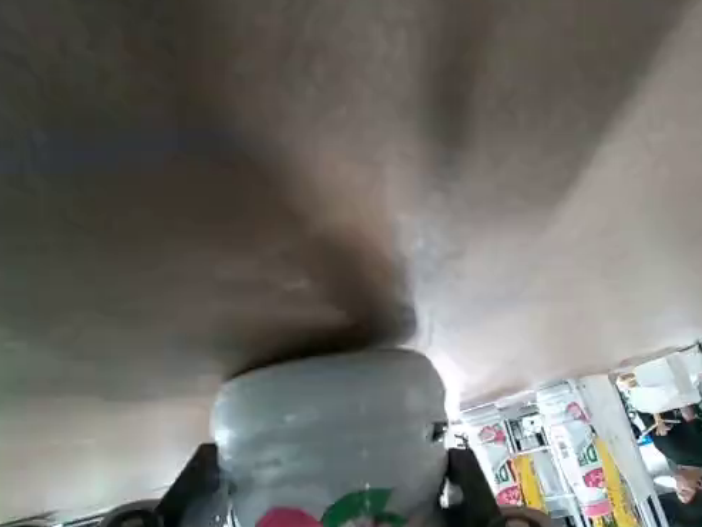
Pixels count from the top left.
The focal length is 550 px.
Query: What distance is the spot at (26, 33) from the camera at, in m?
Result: Looks like 0.035 m.
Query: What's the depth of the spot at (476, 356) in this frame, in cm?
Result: The depth is 24.5 cm.
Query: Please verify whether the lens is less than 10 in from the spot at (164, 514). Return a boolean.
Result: True
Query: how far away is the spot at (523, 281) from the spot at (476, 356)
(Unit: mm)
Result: Roughly 125 mm in a straight line.
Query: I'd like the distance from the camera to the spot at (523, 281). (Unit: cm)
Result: 12.6 cm or so.
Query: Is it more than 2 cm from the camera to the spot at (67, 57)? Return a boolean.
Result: True
